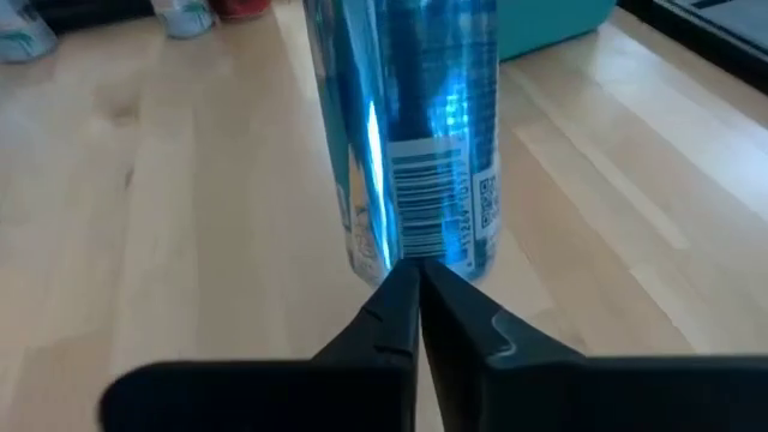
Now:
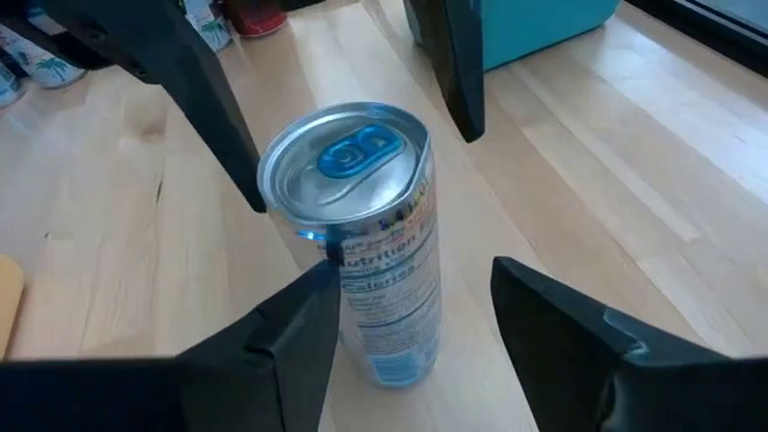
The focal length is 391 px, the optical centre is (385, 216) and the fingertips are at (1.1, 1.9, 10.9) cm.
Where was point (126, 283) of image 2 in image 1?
[86, 276]
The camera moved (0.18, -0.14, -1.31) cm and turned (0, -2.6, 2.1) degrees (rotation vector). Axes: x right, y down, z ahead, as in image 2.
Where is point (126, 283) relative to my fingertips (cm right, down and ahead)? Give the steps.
In image 1: (86, 276)
Lens distortion: small
Corrected for the turn = (86, 276) rotated by (0, 2.6, -2.1) degrees = (115, 284)
Shift in x = 115 - 126 = -11 px
Pixels from centre = 115 - 385 = -270 px
Depth = (focal length · move right - pixels from centre · move ahead) / shift = (391 · 0.18 - (-270) · (-1.31)) / (-11) = (70.38 - 353.7) / (-11) = -283.32 / (-11) = 25.8 cm
Right of the camera ≈ -17.3 cm
Down from the camera ≈ 4.5 cm
Offset = (right, down, depth) - fingertips = (-17.3, 4.5, 25.8) - (1.1, 1.9, 10.9) = (-18.4, 2.6, 14.9) cm
Between the fingers? no
